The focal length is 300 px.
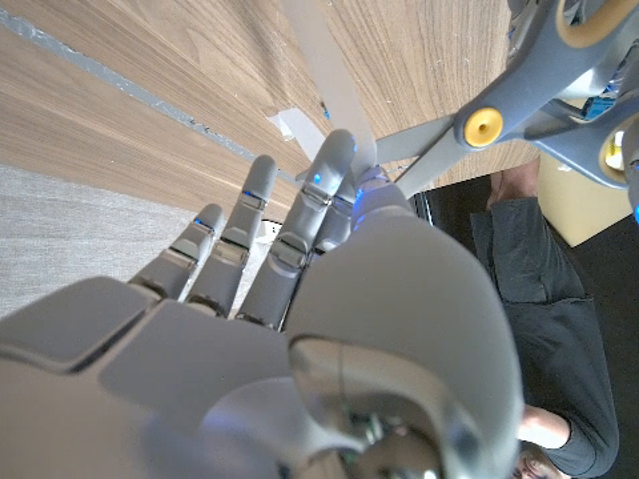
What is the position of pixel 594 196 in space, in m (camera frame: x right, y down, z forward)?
(1.289, -0.185, 1.530)

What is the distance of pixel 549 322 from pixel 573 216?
75.4 cm

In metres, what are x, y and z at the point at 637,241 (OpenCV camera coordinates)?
(1.491, 0.013, 1.543)

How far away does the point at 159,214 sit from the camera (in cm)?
60.4

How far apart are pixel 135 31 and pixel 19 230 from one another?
1.118ft

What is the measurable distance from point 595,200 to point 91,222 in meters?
2.005

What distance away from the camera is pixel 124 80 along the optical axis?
0.292 meters

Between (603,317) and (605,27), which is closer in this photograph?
(605,27)

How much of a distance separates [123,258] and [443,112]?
0.584 m

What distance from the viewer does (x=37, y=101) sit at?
0.296m

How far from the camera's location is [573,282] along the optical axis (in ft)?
3.775

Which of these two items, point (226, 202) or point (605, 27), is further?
point (226, 202)

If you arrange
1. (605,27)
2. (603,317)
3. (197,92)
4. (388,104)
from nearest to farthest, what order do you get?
(605,27) < (197,92) < (388,104) < (603,317)

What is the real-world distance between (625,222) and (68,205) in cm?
218.8

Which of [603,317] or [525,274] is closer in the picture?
[525,274]

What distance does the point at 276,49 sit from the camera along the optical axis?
0.296m

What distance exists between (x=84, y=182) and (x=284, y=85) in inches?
15.39

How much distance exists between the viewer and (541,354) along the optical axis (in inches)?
45.03

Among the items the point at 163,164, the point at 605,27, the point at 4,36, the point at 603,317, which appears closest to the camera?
the point at 605,27

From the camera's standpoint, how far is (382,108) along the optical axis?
16.74 inches

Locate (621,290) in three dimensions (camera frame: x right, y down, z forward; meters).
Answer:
(1.418, 0.228, 1.532)

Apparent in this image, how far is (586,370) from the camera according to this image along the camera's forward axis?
1099 mm

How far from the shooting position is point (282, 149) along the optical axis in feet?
1.584
